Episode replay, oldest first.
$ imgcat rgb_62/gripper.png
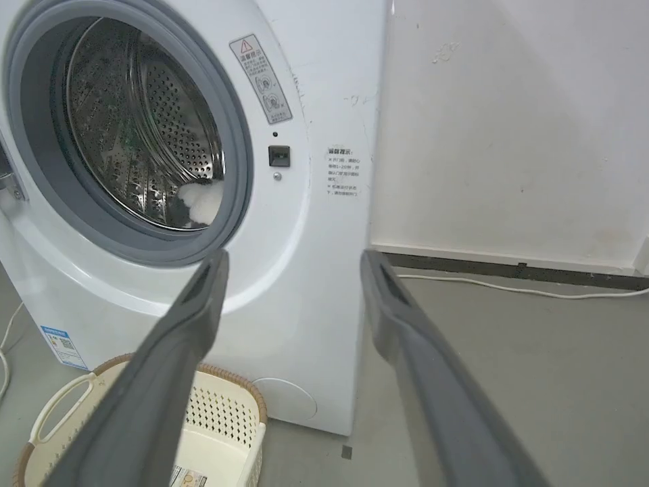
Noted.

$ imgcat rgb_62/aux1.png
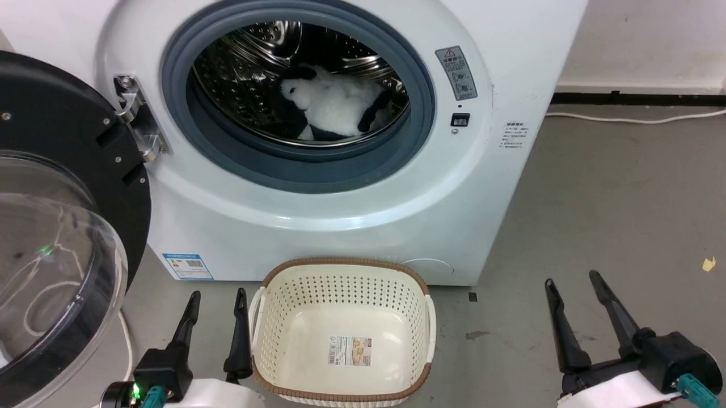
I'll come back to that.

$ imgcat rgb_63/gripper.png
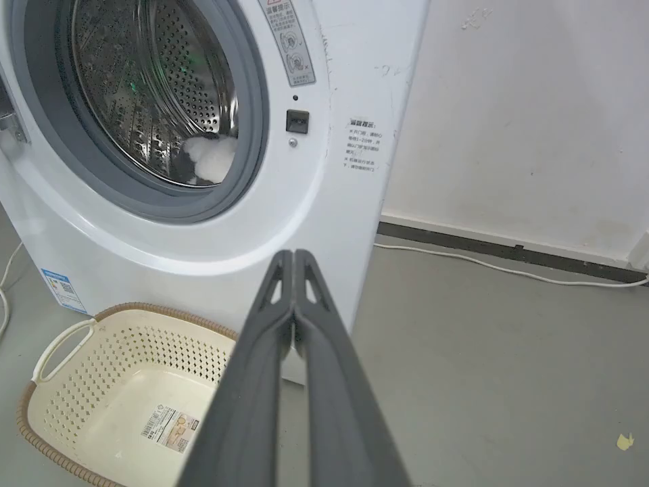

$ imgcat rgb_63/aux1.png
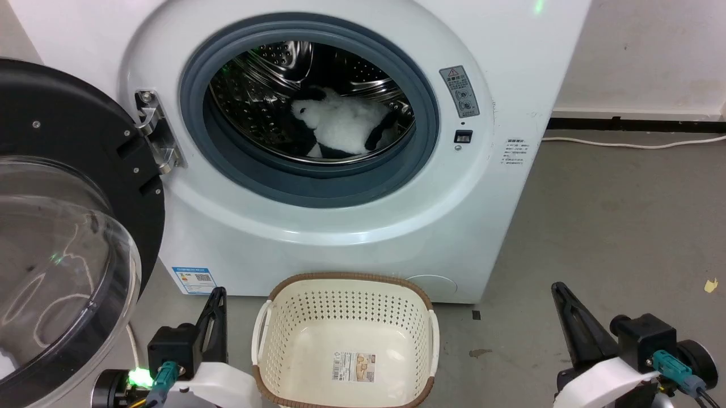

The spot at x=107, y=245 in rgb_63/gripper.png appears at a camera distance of 483 mm.
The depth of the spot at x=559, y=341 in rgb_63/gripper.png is 746 mm.
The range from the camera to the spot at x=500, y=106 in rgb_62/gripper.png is 743 mm.
